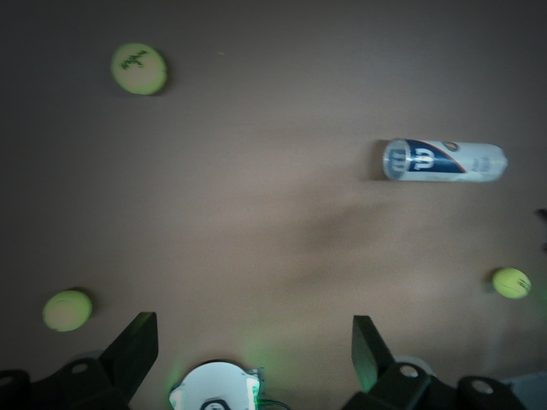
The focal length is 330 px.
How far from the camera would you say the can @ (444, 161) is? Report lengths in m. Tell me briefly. The range from the camera to the can @ (444, 161) is 0.566 metres.
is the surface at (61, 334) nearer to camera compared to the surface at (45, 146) No
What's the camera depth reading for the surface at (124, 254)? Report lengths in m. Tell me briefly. In this image, the depth of the surface at (124, 254) is roughly 0.587 metres.
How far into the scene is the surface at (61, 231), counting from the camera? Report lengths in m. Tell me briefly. Looking through the camera, the surface at (61, 231) is about 0.554 metres away.
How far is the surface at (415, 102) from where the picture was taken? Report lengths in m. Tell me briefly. Measured from the camera, the surface at (415, 102) is 0.603 metres away.
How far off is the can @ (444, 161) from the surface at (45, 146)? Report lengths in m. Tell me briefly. The vector from the surface at (45, 146) to the can @ (444, 161) has a length of 0.649 metres.
